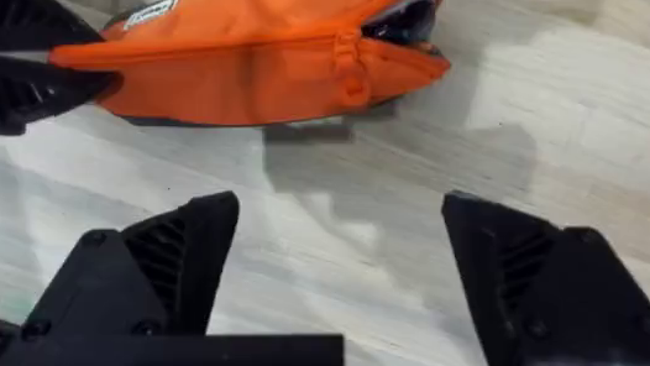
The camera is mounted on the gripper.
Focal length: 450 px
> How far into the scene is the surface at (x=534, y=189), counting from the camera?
approx. 32.3 centimetres
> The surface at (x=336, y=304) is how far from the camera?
approx. 37.1 centimetres
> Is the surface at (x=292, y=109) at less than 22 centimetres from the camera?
no
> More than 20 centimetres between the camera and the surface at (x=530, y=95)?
yes
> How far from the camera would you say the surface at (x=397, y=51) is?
approx. 22.6 centimetres
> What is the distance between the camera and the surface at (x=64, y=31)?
approx. 23.9 centimetres
